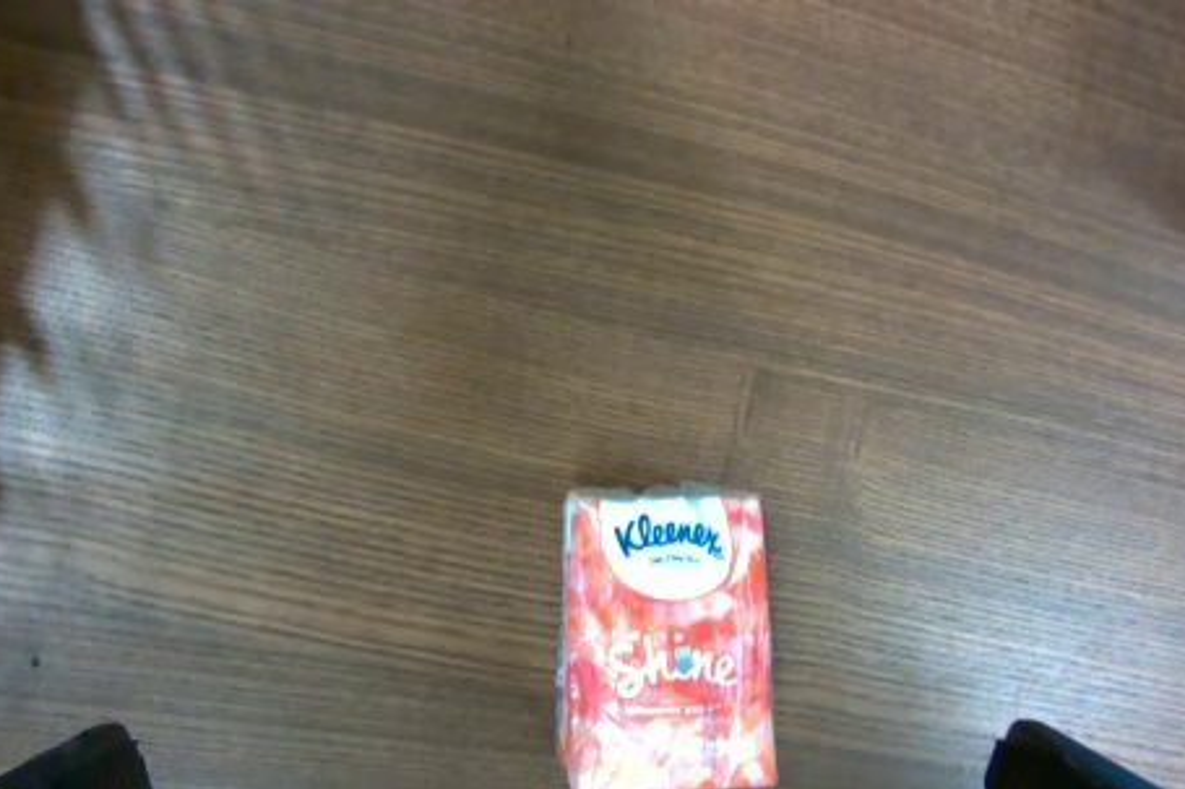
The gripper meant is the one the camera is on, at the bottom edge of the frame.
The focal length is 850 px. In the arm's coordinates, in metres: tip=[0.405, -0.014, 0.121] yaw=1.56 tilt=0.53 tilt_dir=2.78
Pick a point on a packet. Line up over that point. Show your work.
Packet: pixel (665, 641)
Spot straight below the gripper: (467, 612)
Offset right in the image ≈ 0.045 m
Offset up in the image ≈ -0.004 m
Image right, in the arm's axes = (cos(yaw), sin(yaw)) = (cos(1.56), sin(1.56)) = (0.011, 1.000)
Image up, in the arm's axes = (-sin(yaw), cos(yaw)) = (-1.000, 0.011)
Move = offset right × image right + offset up × image up = 0.045 × (0.011, 1.000) + (-0.004) × (-1.000, 0.011) = (0.004, 0.045) m
Goal = tip + move = (0.405, -0.014) + (0.004, 0.045) = (0.409, 0.031) m
Length of the move = √(0.004² + 0.045²) = 0.045 m
Lined up before the move (within 0.02 m)? 0.045 ≥ 0.02, so no
